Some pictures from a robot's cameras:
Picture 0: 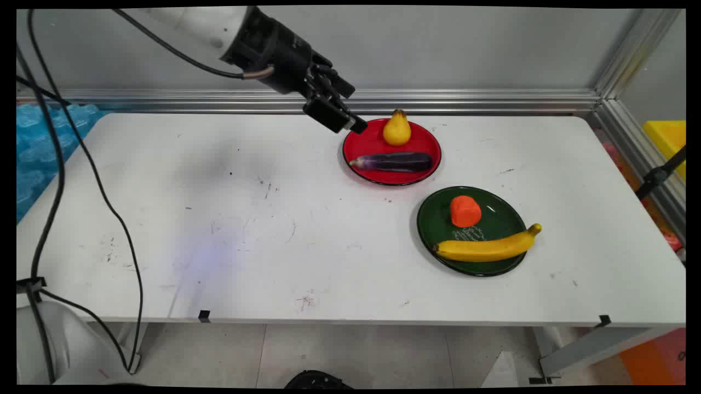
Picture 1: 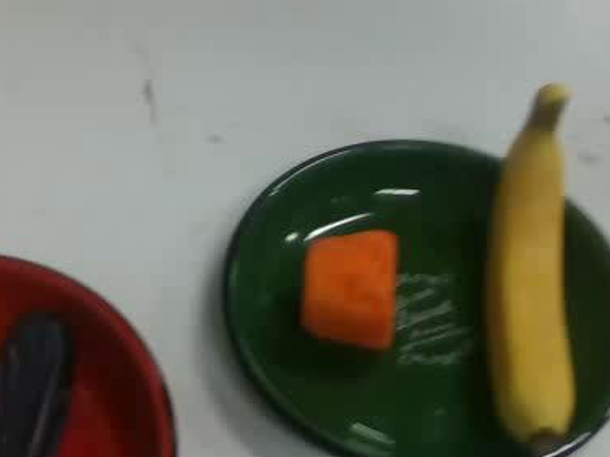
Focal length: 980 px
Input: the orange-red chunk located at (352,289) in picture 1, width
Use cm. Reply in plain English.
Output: Close to 4.6 centimeters.
